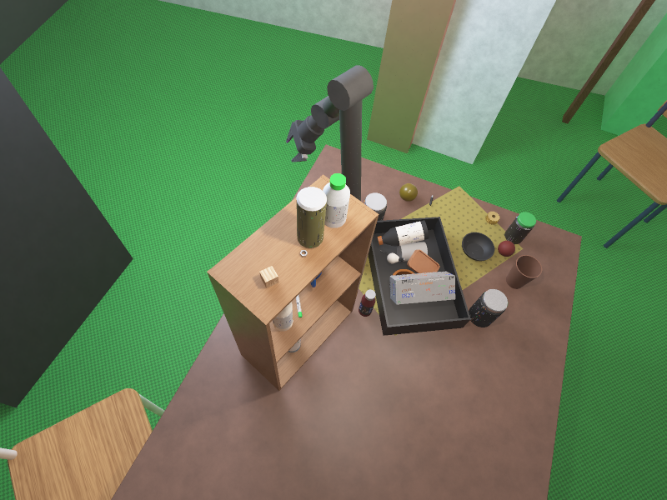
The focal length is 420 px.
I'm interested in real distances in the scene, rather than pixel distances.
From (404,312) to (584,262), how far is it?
163.4 centimetres

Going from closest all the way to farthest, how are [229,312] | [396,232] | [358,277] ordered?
[229,312], [358,277], [396,232]

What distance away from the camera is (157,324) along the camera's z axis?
6.852 ft

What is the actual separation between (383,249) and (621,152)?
5.440 ft

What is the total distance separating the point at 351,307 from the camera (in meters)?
1.316

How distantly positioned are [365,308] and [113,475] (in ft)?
3.182

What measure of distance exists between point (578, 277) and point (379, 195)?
1.566 metres

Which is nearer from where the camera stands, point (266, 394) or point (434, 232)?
point (266, 394)

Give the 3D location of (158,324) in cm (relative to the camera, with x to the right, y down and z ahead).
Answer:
(-86.2, 36.8, 208.9)

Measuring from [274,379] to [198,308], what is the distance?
115.2 cm

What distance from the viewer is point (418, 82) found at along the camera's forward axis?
233.0 centimetres

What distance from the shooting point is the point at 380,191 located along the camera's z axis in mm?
1611

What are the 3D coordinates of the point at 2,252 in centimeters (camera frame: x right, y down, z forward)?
(-117.2, 0.7, 149.8)

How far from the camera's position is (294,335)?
3.350ft

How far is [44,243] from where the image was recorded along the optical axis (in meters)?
1.661

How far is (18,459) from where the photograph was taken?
136.1 centimetres

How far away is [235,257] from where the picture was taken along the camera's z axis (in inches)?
32.34

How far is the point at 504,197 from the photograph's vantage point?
2.650 m

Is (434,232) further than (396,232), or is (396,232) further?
(434,232)

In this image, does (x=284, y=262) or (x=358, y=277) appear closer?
(x=284, y=262)

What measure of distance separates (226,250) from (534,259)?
1.562 metres

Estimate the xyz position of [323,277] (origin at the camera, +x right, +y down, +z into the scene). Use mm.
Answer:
(-27, 73, 1105)

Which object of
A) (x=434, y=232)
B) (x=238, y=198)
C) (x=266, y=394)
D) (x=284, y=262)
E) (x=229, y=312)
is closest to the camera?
(x=284, y=262)
